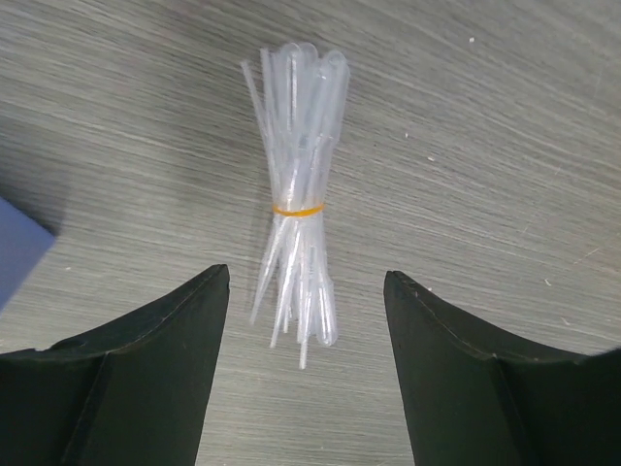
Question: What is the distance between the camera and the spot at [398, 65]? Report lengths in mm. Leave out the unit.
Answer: 196

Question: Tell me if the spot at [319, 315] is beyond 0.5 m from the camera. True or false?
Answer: false

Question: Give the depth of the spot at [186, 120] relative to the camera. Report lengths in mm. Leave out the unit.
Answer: 187

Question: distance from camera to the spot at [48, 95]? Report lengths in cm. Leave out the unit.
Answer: 17.1

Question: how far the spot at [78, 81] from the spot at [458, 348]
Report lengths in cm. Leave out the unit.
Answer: 19.0

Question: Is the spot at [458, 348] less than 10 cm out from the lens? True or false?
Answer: true

